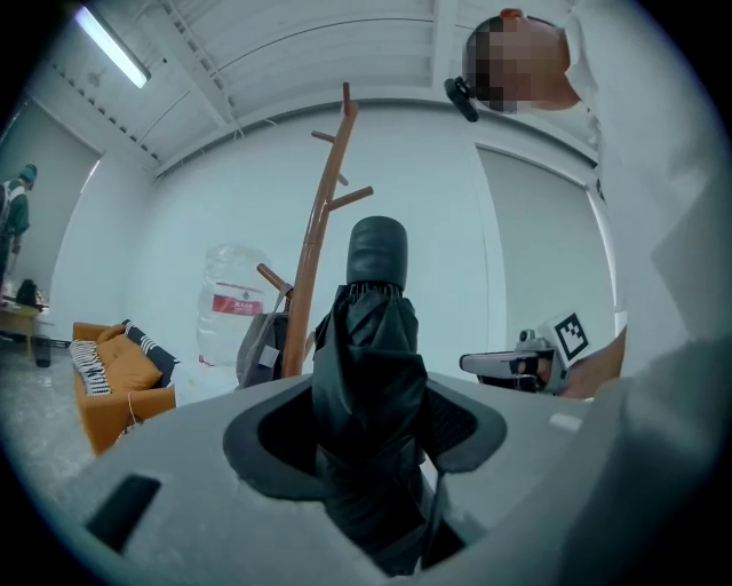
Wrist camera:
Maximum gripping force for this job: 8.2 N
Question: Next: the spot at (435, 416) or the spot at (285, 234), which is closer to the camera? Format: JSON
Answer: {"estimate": "spot at (435, 416)"}

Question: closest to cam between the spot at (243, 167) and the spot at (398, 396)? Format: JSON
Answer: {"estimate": "spot at (398, 396)"}

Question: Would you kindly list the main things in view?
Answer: Umbrella, coat stand, sofa, cushions, bag, people, handheld device, ceiling light

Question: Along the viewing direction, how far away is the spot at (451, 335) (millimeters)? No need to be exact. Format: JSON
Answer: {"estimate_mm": 651}

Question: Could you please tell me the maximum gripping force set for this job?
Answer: The maximum gripping force is set to 8.2 N.

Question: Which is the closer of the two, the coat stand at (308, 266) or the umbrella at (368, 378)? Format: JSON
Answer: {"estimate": "umbrella"}

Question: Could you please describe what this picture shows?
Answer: A fisheye view of a white-walled room shows a folded black umbrella close to the camera, a wooden coat stand and an orange sofa behind it, and a person in white on the right holding a gripper-like device.

